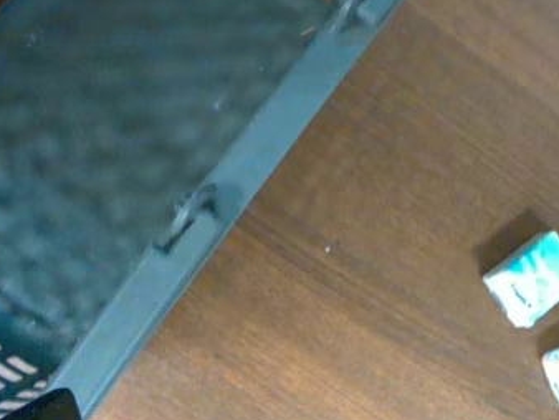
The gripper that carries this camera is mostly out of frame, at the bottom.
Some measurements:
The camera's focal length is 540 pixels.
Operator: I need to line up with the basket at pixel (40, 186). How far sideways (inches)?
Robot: Left by 9.4in
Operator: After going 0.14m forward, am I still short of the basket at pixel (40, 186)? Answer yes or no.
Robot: Yes
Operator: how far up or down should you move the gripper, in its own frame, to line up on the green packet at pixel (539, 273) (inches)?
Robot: Down by 6.6in
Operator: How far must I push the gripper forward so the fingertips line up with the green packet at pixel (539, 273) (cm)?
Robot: 32.5cm
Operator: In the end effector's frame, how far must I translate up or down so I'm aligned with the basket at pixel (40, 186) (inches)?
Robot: Down by 3.1in
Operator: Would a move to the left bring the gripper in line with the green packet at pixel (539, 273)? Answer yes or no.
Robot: No
